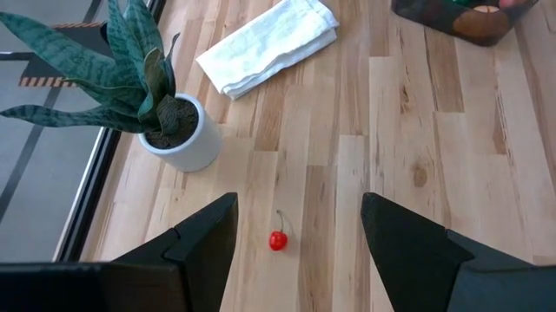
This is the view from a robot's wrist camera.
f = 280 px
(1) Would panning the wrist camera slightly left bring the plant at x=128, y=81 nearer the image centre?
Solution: yes
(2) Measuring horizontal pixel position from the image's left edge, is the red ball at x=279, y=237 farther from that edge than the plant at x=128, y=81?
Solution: yes
